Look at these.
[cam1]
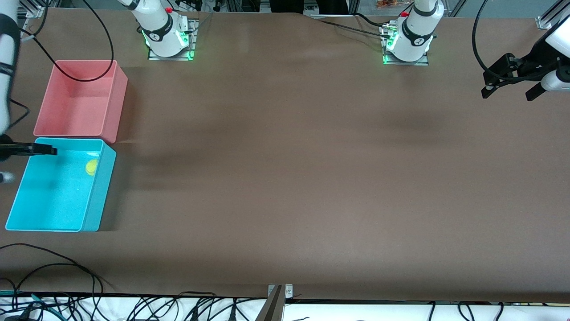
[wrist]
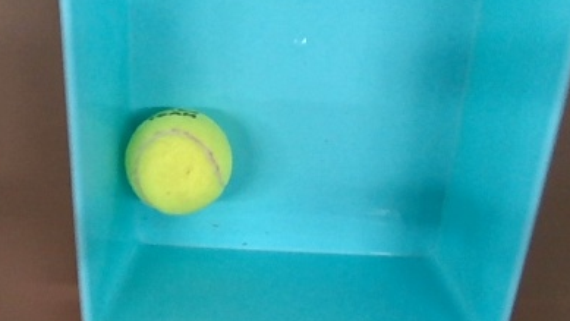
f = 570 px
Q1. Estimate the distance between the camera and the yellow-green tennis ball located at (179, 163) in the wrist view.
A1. 32.4 cm

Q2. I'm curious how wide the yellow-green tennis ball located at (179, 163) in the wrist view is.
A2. 6.3 cm

